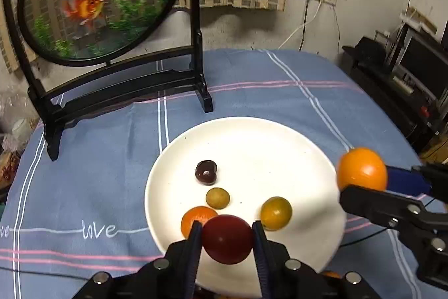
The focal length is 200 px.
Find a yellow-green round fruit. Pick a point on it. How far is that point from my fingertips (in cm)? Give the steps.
Where the fingertips would meet: pixel (225, 226), depth: about 13.1 cm
Yellow-green round fruit: pixel (276, 213), depth: about 21.5 cm
Ahead = object depth - fingertip depth = 21.5 - 13.1 = 8.4 cm
Right of the fingertips: about 5.6 cm
Down from the fingertips: about 0.9 cm
Straight-line distance = sqrt(ahead^2 + right^2 + down^2) = sqrt(8.4^2 + 5.6^2 + 0.9^2) = 10.1 cm
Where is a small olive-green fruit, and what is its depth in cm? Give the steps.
Position in the image: (217, 198)
Opposite edges: (206, 193), (228, 203)
Apparent size = sqrt((228 - 206)^2 + (203 - 193)^2) = 24 px
True size: about 2.9 cm
Distance from the camera = focal length * true size / apparent size = 200 * 2.9 / 24 = 24.2 cm
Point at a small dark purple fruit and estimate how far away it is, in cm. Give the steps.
Position in the image: (206, 171)
Opposite edges: (206, 160), (206, 185)
Apparent size = 185 - 160 = 25 px
True size: about 3.2 cm
Distance from the camera = focal length * true size / apparent size = 200 * 3.2 / 25 = 25.6 cm
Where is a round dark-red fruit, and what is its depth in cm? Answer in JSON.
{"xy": [227, 244], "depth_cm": 10.8}
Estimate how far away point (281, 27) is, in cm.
85.4
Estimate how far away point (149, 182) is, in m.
0.238
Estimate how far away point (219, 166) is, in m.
0.288
